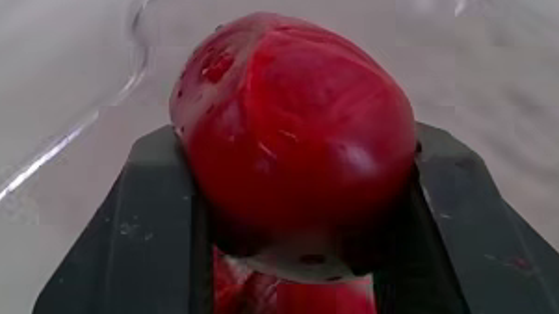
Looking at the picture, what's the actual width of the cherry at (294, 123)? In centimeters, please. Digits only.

2.9

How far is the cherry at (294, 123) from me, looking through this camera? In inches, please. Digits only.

2.9

